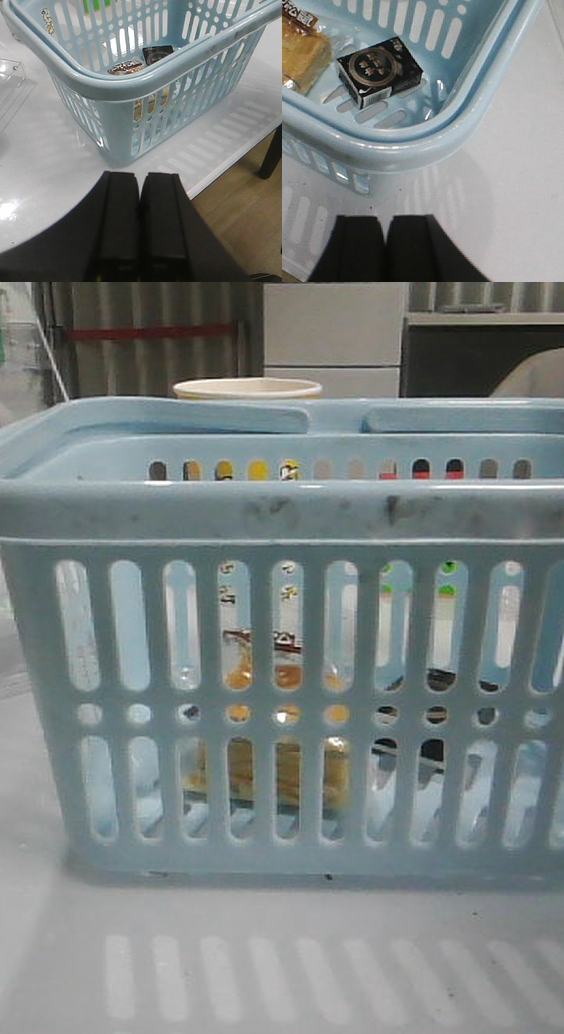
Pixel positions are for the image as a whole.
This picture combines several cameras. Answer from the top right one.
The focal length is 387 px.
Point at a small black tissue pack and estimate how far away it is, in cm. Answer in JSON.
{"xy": [379, 71], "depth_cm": 39.7}
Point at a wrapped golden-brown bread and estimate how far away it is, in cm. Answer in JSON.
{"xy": [283, 49], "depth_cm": 37.4}
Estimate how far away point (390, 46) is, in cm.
41.2
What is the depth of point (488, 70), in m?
0.211
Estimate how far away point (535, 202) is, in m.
0.375
